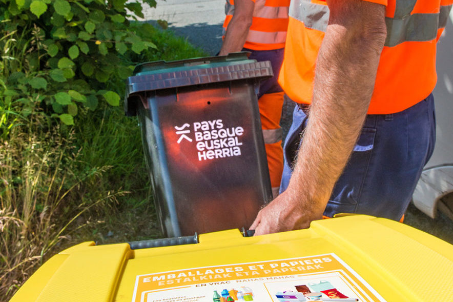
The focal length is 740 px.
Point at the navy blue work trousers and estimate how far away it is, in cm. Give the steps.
Position in the image: (376, 162)
Endpoints: (280, 191), (435, 139)
Size in pixels = sqrt((435 - 280)**2 + (191 - 139)**2) = 163 px
Real size ~ 47.9 cm
Distance from the camera = focal length * real size / size in pixels = 740 * 47.9 / 163 = 217.5 cm
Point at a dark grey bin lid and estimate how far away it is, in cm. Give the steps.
Position in the image: (192, 75)
Endpoints: (126, 85), (269, 61)
Size in pixels = sqrt((269 - 126)**2 + (85 - 61)**2) = 145 px
Real size ~ 45.1 cm
Distance from the camera = focal length * real size / size in pixels = 740 * 45.1 / 145 = 230.2 cm
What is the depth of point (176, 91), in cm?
227.9
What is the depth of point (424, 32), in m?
1.977
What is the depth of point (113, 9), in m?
3.383
